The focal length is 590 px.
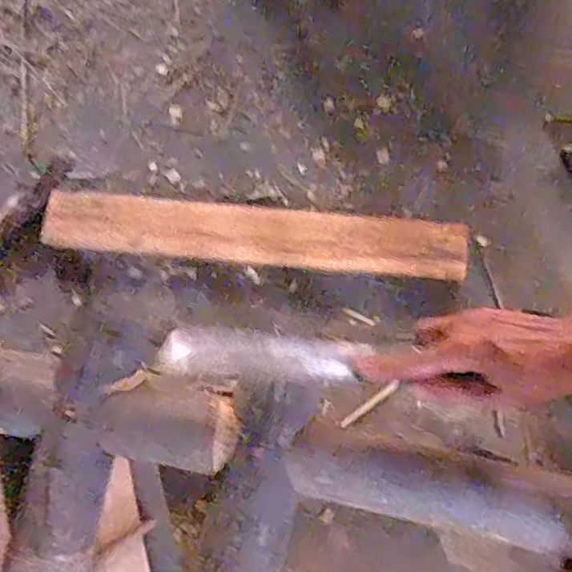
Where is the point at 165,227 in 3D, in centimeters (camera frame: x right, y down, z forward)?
(-23.5, -11.3, 114.8)

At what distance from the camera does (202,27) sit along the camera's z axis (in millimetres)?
1274

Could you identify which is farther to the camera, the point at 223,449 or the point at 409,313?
the point at 409,313

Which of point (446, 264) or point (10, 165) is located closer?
point (446, 264)

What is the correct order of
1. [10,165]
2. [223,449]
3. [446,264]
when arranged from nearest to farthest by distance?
1. [223,449]
2. [446,264]
3. [10,165]

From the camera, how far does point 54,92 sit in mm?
1256

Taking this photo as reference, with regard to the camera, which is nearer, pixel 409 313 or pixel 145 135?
pixel 409 313

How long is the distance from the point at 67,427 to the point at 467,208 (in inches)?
36.68

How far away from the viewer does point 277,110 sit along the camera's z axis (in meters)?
1.214

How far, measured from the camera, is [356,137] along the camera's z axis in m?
1.183

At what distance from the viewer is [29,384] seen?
524mm

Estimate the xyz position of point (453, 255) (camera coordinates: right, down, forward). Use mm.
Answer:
(311, -57, 1092)

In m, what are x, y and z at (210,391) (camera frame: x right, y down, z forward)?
(-0.066, 0.092, 0.516)

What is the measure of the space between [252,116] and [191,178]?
185 mm

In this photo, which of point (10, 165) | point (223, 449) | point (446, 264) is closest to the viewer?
point (223, 449)

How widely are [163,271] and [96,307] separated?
5.92 inches

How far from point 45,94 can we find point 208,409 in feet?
3.311

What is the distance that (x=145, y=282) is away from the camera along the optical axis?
1146 mm

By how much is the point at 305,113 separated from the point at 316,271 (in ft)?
1.115

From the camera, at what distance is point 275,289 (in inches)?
44.38

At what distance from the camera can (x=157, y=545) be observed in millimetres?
875

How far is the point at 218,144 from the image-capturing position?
4.016 feet

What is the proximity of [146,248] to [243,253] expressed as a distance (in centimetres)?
19.1
